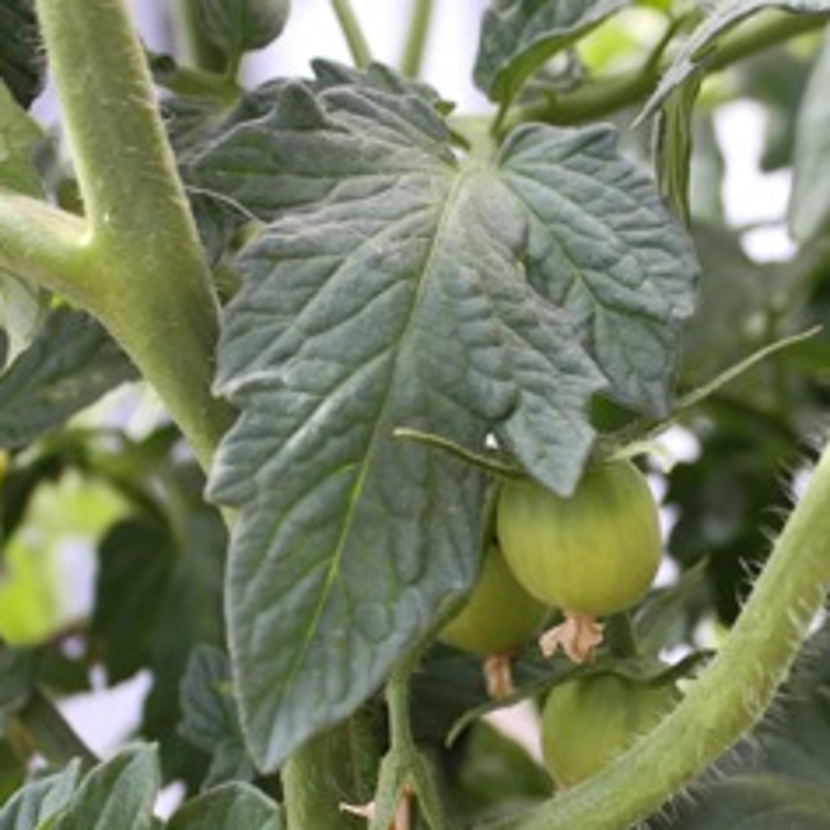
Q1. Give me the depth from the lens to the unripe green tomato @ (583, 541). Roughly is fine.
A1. 47 cm

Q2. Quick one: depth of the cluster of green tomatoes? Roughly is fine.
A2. 47 cm

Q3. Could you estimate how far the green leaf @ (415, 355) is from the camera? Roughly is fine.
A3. 45 cm

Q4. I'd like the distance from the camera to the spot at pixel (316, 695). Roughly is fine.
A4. 44 cm

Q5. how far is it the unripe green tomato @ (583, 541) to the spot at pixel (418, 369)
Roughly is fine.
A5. 3 cm

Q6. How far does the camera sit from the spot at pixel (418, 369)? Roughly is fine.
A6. 45 cm

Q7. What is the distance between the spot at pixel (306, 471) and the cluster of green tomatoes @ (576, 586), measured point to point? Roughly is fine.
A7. 5 cm

